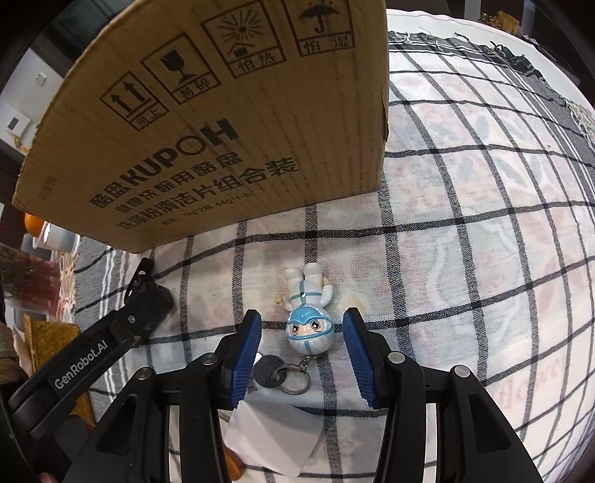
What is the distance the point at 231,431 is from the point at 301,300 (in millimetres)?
99

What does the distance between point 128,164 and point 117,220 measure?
6.7cm

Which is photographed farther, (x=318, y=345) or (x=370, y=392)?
(x=318, y=345)

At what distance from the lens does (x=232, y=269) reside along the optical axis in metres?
0.160

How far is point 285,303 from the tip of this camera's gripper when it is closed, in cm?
1.5

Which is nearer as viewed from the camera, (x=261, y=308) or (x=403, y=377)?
(x=403, y=377)

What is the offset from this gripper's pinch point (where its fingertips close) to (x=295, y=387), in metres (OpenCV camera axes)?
(-0.005, 0.048, 0.000)

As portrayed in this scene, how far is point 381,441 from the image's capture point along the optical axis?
105 millimetres

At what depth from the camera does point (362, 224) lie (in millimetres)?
145

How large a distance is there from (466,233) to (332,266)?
0.096 meters

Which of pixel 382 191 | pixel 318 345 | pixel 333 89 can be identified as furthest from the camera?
pixel 382 191

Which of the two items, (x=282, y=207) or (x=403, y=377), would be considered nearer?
(x=403, y=377)

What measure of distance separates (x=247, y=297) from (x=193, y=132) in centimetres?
11.1

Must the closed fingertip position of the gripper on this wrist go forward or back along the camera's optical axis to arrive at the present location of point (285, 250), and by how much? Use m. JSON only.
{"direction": "forward", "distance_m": 0.024}

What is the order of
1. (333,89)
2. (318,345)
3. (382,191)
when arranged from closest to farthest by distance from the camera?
(333,89)
(318,345)
(382,191)

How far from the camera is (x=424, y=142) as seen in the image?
0.147 m

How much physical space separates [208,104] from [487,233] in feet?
0.575

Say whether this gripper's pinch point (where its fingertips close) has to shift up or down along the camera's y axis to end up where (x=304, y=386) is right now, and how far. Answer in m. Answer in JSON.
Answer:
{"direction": "down", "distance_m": 0.046}

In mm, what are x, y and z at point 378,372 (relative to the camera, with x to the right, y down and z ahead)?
(27, 41, 71)

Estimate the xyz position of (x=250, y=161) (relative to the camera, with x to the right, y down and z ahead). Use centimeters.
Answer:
(-2.4, -4.4, 9.8)

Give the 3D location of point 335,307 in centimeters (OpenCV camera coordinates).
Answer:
(2.1, 3.1, 13.6)

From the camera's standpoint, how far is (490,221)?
0.121 meters

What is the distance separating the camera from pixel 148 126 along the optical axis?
6.2 cm

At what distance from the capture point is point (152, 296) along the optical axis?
141mm

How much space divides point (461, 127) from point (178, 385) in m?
0.256

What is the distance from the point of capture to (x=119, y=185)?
0.287ft

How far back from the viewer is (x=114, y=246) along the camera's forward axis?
159mm
